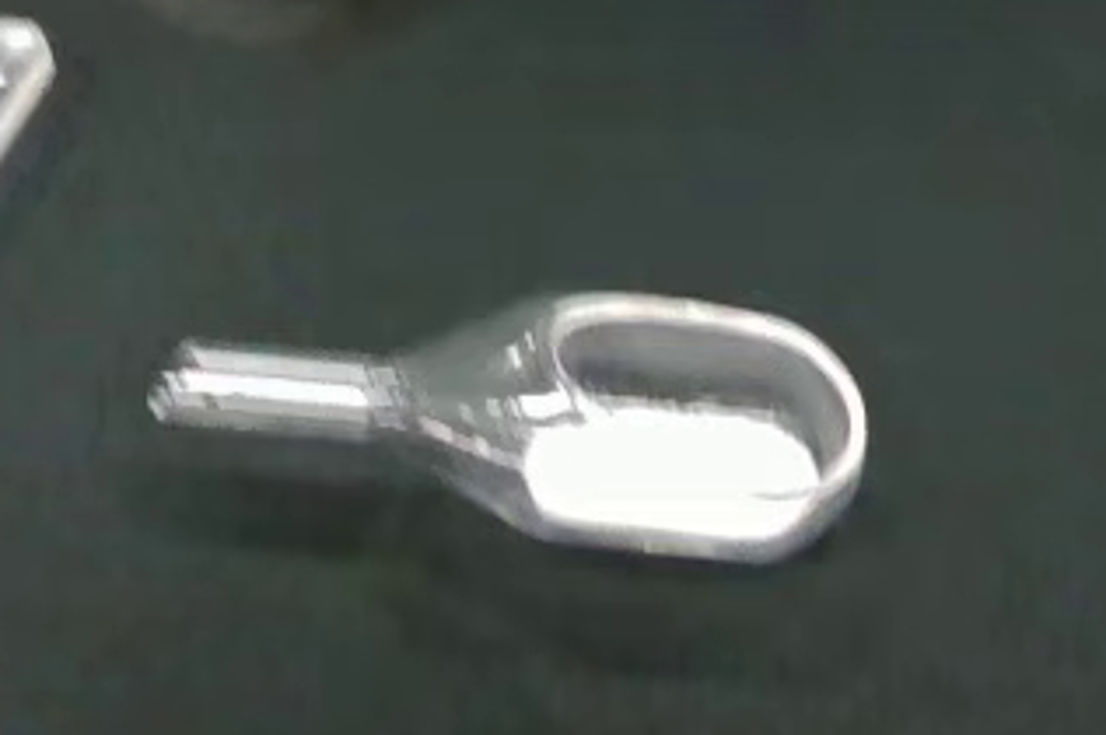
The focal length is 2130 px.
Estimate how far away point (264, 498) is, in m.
0.320
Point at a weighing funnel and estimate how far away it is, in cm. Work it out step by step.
Location: (593, 425)
Edge pixels: (174, 362), (864, 454)
Span in pixels = sqrt((864 - 174)^2 + (454 - 362)^2) = 696 px
Actual span: about 10.5 cm
Depth = focal length * actual span / span in pixels = 2130 * 10.5 / 696 = 32.1 cm
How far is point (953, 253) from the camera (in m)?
0.343
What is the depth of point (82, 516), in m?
0.320
